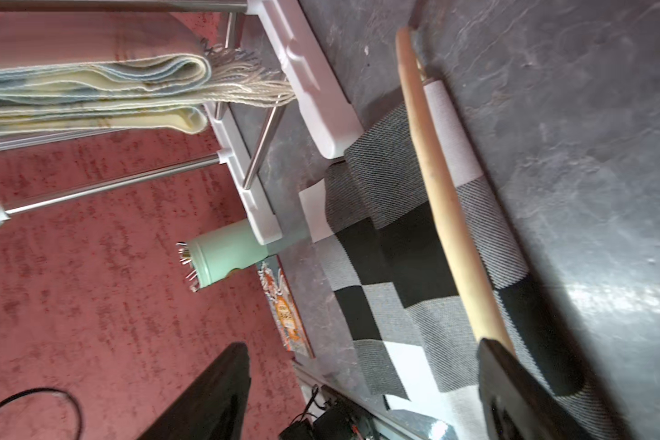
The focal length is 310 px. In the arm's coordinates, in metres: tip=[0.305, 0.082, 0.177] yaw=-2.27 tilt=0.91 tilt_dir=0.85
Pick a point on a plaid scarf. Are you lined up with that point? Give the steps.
Plaid scarf: pixel (70, 84)
Spot straight below the gripper: (458, 287)
Error right in the picture ≈ -0.285 m
Error up in the picture ≈ 0.049 m
Picture right, in the arm's axes = (cos(yaw), sin(yaw)) = (cos(-2.27), sin(-2.27)) = (-0.644, -0.765)
Picture up, in the arm's axes = (-sin(yaw), cos(yaw)) = (0.765, -0.644)
Move = error right · picture right + error up · picture up = -0.285 · (-0.644, -0.765) + 0.049 · (0.765, -0.644) = (0.221, 0.186) m
Target = tip + move = (0.305, 0.082) + (0.221, 0.186) = (0.526, 0.268) m
Distance to move = √(0.221² + 0.186²) = 0.289 m
Lined up (within 0.02 m)? 0.289 ≥ 0.02, so no
